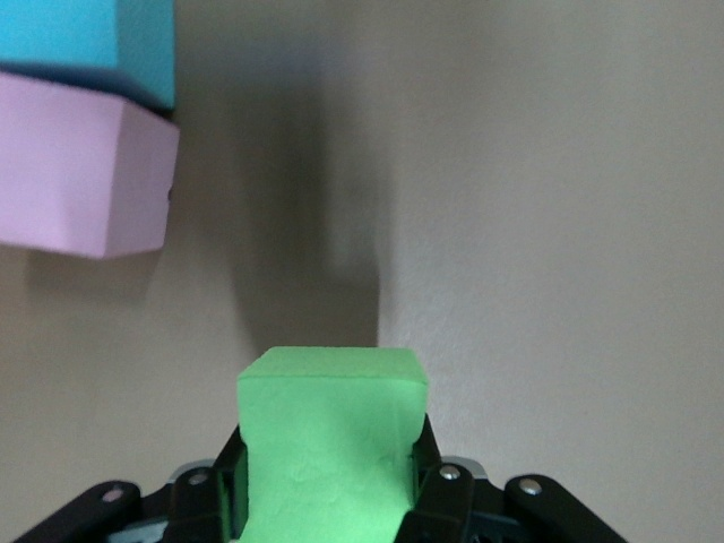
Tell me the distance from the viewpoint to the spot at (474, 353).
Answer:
~243 mm.
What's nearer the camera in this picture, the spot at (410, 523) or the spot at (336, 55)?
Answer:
The spot at (410, 523).
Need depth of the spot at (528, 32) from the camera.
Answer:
~228 mm.
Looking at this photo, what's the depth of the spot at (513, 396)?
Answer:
~247 mm.
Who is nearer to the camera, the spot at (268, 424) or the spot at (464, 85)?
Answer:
The spot at (268, 424).
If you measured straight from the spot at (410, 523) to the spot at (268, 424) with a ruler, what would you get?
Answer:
~57 mm.
